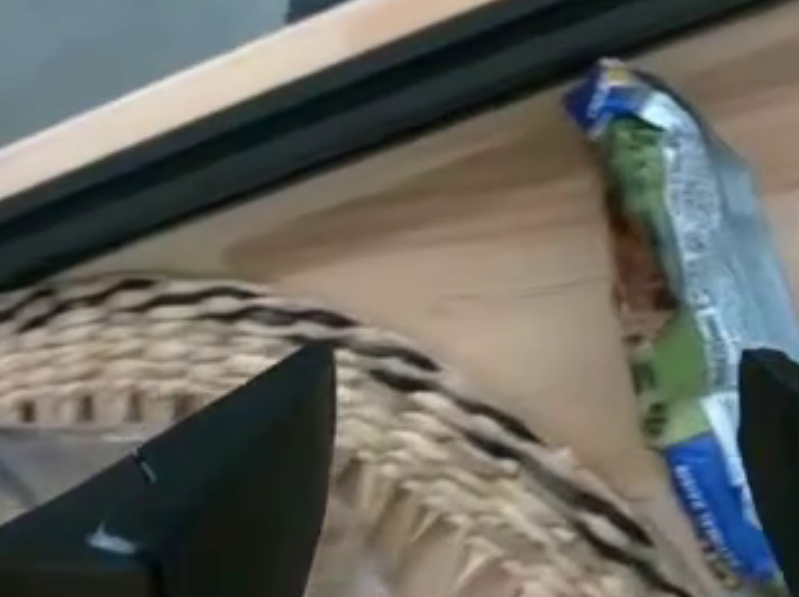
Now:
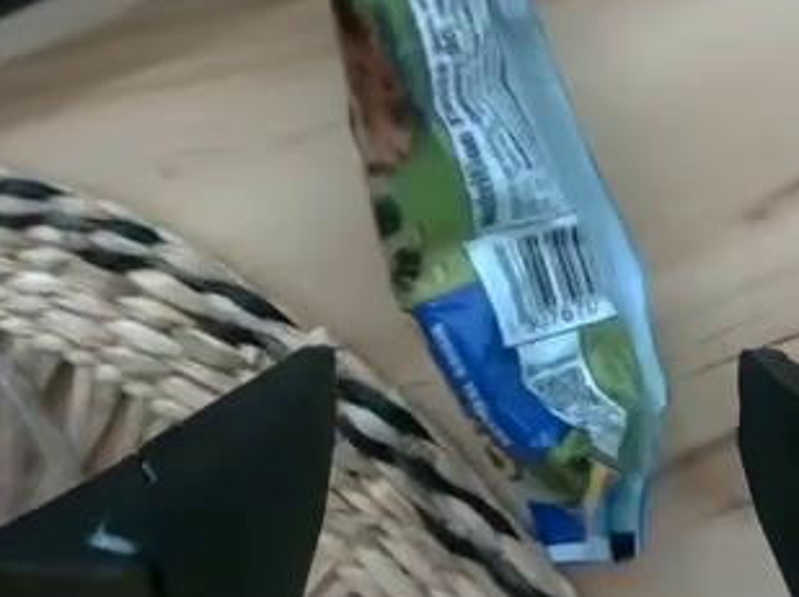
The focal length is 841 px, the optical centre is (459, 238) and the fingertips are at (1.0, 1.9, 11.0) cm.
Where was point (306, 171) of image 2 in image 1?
[554, 319]
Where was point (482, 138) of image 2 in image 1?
[719, 318]
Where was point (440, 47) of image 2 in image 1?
[691, 247]
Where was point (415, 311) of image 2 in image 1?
[662, 451]
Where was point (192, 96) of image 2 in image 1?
[465, 253]
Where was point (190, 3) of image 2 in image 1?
[465, 178]
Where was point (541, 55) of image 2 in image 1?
[761, 244]
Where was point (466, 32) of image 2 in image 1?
[707, 231]
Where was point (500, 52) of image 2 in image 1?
[729, 243]
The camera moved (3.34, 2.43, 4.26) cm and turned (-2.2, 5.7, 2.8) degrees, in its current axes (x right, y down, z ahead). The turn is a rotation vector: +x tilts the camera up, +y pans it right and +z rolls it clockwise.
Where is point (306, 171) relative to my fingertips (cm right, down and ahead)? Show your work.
Match in image 1: (554, 319)
Lens distortion: small
Without the rotation = (554, 319) rotated by (2.2, -5.7, -2.8) degrees = (473, 283)
Shift in x = 473 - 306 = 167 px
Pixels from centre = 473 - 459 = 14 px
Depth = (focal length · move right - pixels from centre · move ahead) / shift = (841 · 3.34 - 14 · 4.26) / 167 = (2808.94 - 59.64) / 167 = 2749.3 / 167 = 16.5 cm
Right of the camera = (x - centre x) · depth / focal length = (306 - 459) · 16.5 / 841 = -3.0 cm
Down from the camera = (y - centre y) · depth / focal length = (171 - 238) · 16.5 / 841 = -1.3 cm
Offset = (right, down, depth) - fingertips = (-3.0, -1.3, 16.5) - (1.0, 1.9, 11.0) = (-4.0, -3.2, 5.5) cm
Is that point where the fingertips would close? no
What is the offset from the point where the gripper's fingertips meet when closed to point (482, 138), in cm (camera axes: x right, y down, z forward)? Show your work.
Match in image 1: (719, 318)
Lens distortion: small
Without the rotation = (719, 318) rotated by (2.2, -5.7, -2.8) degrees = (632, 273)
Shift in x = 632 - 482 = 150 px
Pixels from centre = 632 - 459 = 173 px
Depth = (focal length · move right - pixels from centre · move ahead) / shift = (841 · 3.34 - 173 · 4.26) / 150 = (2808.94 - 736.98) / 150 = 2071.96 / 150 = 13.8 cm
Right of the camera = (x - centre x) · depth / focal length = (482 - 459) · 13.8 / 841 = 0.4 cm
Down from the camera = (y - centre y) · depth / focal length = (138 - 238) · 13.8 / 841 = -1.6 cm
Offset = (right, down, depth) - fingertips = (0.4, -1.6, 13.8) - (1.0, 1.9, 11.0) = (-0.6, -3.5, 2.8) cm
Is that point where the fingertips would close? no
